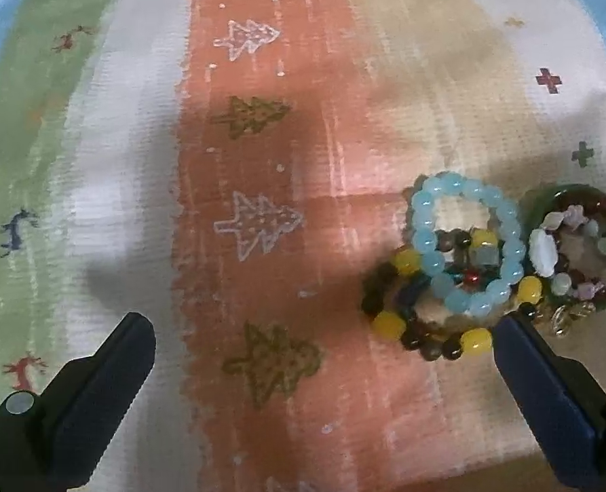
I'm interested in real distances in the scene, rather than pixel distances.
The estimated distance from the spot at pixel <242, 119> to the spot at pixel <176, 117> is 39 mm.
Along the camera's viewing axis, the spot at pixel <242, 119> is 221 mm out.
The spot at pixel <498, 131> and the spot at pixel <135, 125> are 209 mm apart.
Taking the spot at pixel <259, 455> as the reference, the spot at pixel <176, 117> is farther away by 60 mm.
